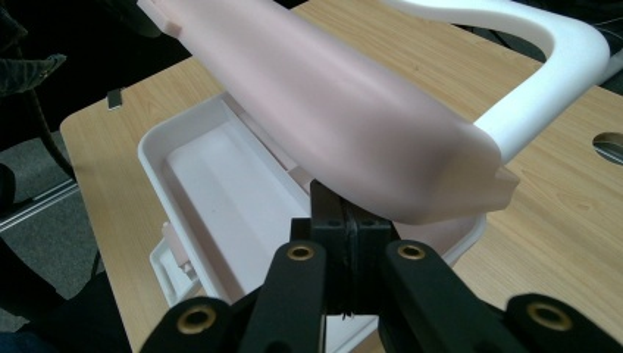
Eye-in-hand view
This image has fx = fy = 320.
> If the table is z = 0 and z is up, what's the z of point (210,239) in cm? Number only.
10.6
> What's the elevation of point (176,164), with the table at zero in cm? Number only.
10.6
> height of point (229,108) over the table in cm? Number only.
12.2
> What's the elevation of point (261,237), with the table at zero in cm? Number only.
10.6
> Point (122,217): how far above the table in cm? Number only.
0.0
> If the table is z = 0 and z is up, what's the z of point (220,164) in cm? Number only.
10.6
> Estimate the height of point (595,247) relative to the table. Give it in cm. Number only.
0.0
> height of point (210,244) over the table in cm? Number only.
10.6
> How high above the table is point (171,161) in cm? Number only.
10.7
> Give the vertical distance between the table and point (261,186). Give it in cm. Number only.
10.6
